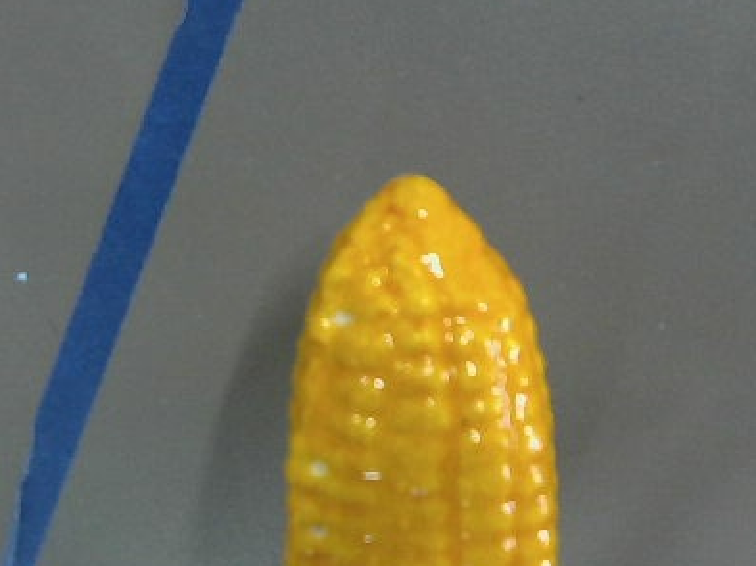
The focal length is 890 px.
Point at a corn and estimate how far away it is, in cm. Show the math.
Position in the image: (423, 471)
Endpoints: (292, 414), (551, 414)
Apparent size = 551 - 292 = 259 px
Physical size ≈ 3.8 cm
Distance from the camera = focal length · physical size / apparent size = 890 · 3.8 / 259 = 13.1 cm
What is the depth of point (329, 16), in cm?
16.7
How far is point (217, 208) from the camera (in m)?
0.17
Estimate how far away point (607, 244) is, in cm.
17.2
